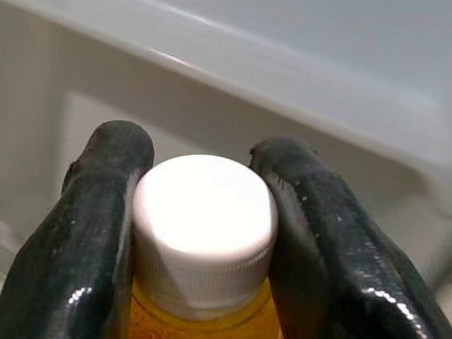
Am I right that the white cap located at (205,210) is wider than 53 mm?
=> no
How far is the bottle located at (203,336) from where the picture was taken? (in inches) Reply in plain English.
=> Measured from the camera, the bottle located at (203,336) is 3.1 in away.
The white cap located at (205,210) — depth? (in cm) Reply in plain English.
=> From the lens, the white cap located at (205,210) is about 7.6 cm away.
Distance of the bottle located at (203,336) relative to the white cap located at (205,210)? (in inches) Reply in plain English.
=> The actual distance between the white cap located at (205,210) and the bottle located at (203,336) is close to 1.0 in.
